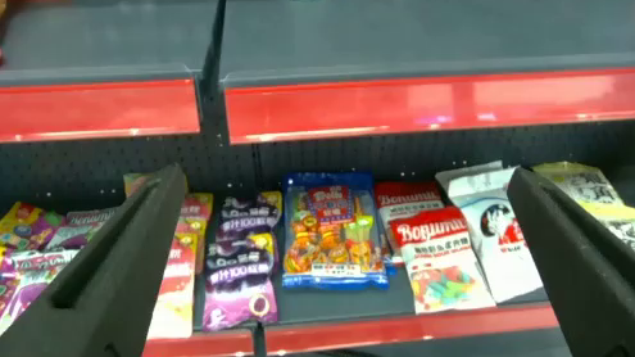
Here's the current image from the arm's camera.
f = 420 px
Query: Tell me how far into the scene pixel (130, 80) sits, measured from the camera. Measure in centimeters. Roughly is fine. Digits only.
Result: 32
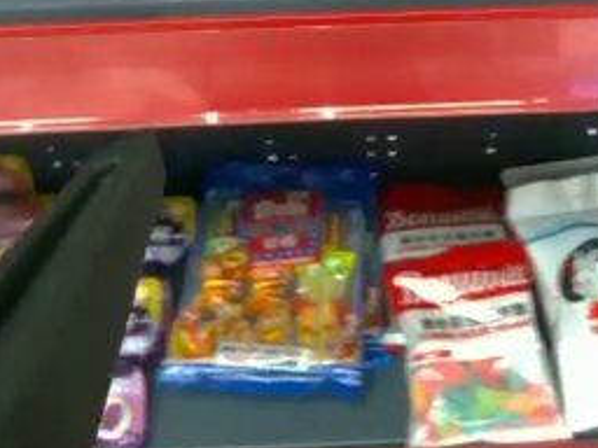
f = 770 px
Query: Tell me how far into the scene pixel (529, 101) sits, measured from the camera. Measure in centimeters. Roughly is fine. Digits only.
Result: 29
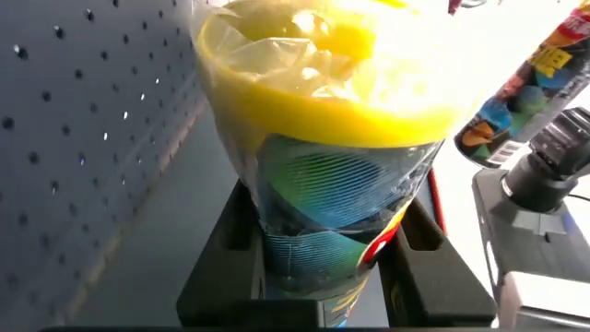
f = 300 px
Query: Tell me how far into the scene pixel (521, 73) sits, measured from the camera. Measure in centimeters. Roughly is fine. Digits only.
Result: 32
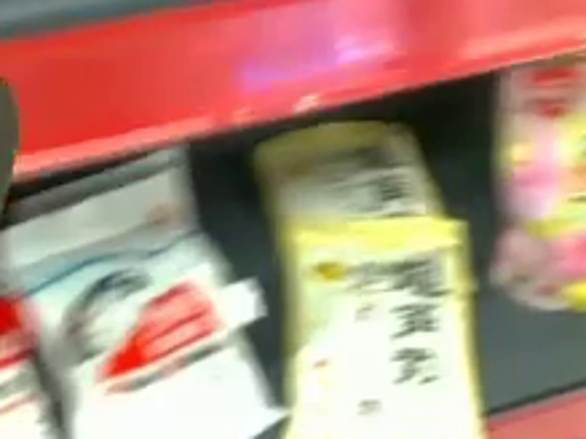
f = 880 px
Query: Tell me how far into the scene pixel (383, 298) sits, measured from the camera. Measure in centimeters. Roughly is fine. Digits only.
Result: 66
